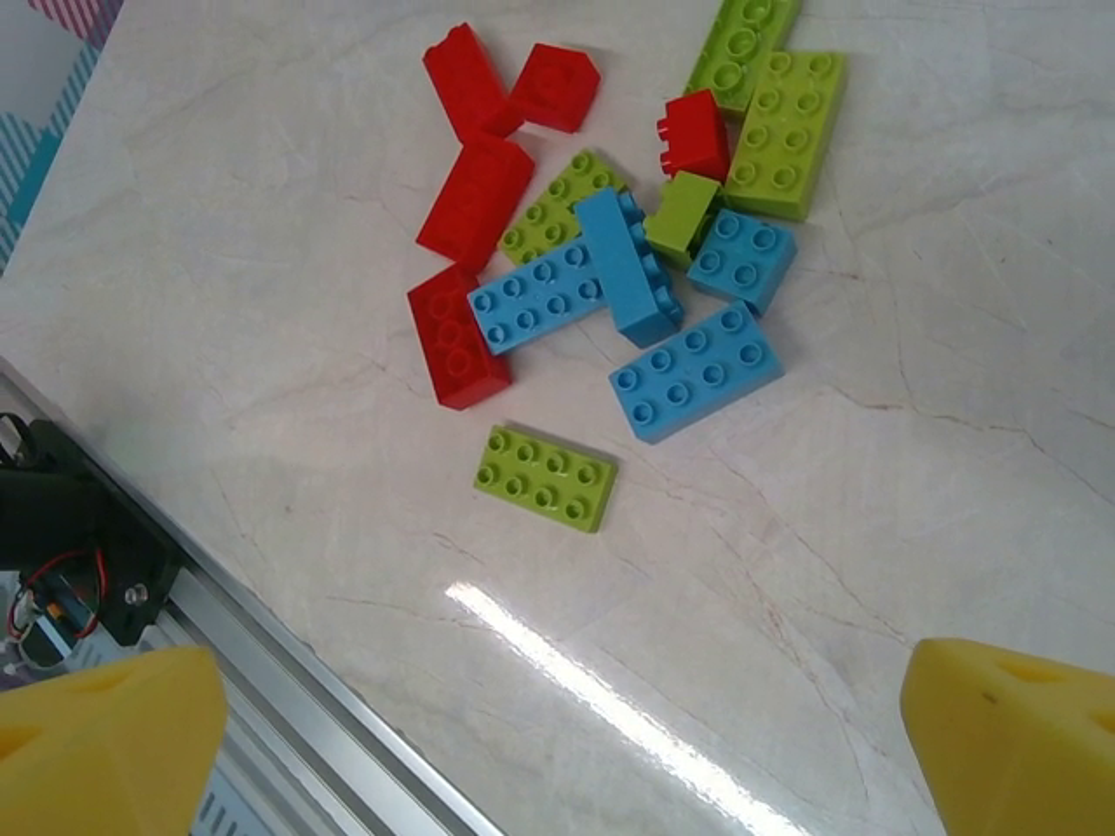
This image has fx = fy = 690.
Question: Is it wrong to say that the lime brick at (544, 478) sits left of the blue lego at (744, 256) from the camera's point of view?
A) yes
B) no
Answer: B

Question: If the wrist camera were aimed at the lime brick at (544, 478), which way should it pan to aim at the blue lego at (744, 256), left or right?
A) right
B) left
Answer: A

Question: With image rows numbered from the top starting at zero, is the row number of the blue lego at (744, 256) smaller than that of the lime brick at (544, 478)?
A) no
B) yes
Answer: B

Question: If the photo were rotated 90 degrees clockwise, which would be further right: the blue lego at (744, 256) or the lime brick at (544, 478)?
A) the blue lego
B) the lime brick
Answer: A

